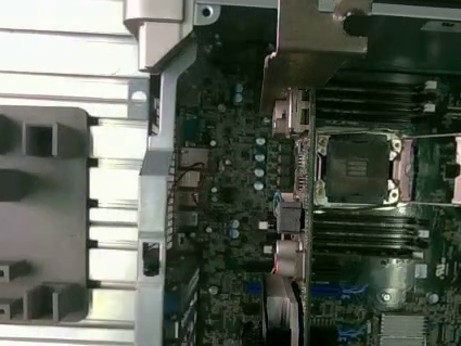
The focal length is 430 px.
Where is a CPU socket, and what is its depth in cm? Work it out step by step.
Position in the image: (354, 161)
Opposite edges: (358, 133), (358, 204)
Size in the image = 204 - 133 = 71 px
Physical size ≈ 6.6 cm
Depth = focal length * physical size / size in the image = 430 * 6.6 / 71 = 40.0 cm
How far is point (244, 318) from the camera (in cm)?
40.6
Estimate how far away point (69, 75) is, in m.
0.41
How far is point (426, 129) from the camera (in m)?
0.40
